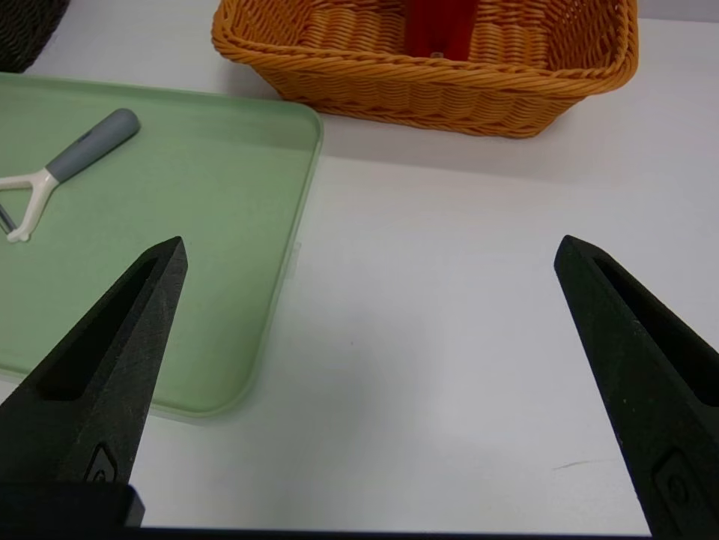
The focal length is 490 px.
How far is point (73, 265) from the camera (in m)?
0.370
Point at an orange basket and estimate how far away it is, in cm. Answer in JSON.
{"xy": [505, 100], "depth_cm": 34.4}
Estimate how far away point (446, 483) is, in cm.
28.3
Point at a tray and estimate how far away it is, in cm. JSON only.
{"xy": [205, 181], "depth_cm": 39.8}
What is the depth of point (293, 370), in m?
0.322
